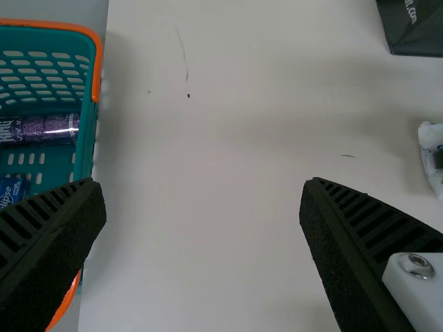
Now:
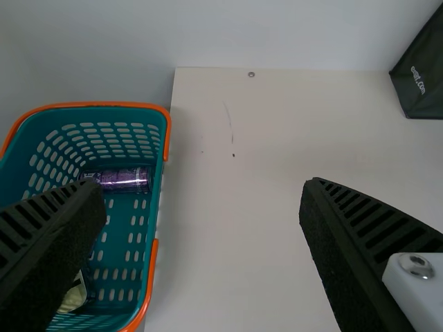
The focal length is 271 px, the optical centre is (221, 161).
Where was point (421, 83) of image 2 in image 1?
[413, 9]
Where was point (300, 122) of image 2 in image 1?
[270, 56]
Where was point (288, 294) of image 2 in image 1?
[252, 257]
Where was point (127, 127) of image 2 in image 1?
[47, 59]
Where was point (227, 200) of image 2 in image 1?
[180, 151]
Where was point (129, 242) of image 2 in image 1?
hidden
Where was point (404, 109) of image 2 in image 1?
[389, 42]
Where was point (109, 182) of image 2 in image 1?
[34, 132]
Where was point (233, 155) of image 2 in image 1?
[188, 96]
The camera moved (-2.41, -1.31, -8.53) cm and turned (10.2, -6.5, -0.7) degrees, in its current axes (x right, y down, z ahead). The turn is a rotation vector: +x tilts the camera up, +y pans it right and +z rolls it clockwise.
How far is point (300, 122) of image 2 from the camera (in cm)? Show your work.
Same point in image 1: (270, 56)
Lens distortion: small
Without the rotation = (270, 56) rotated by (-10.2, 6.5, 0.7) degrees = (300, 107)
Shift in y = 107 - 122 = -15 px
Pixels from centre = 107 - 161 = -54 px
Depth = (focal length * move down - pixels from centre * move ahead) / shift = (271 * (-1.31) - (-54) * (-8.53)) / (-15) = (-355.01 - 460.62) / (-15) = -815.63 / (-15) = 54.4 cm
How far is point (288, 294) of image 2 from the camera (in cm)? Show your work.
Same point in image 1: (252, 257)
Lens distortion: small
Without the rotation = (252, 257) rotated by (-10.2, 6.5, 0.7) degrees = (286, 319)
Shift in y = 319 - 294 = 25 px
Pixels from centre = 319 - 161 = 158 px
Depth = (focal length * move down - pixels from centre * move ahead) / shift = (271 * (-1.31) - 158 * (-8.53)) / 25 = (-355.01 - (-1347.74)) / 25 = 992.73 / 25 = 39.7 cm
